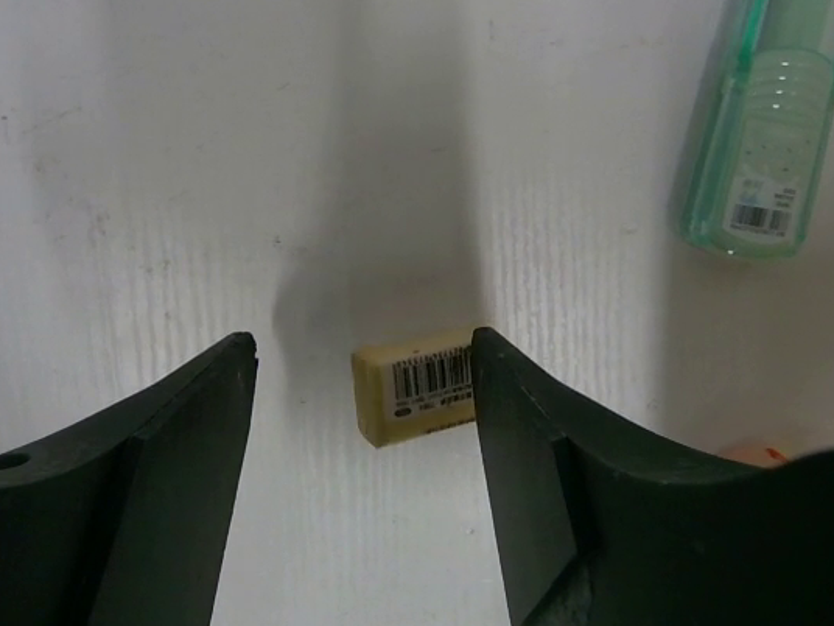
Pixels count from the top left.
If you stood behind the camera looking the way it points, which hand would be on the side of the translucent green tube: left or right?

right

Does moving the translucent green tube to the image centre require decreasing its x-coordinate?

yes

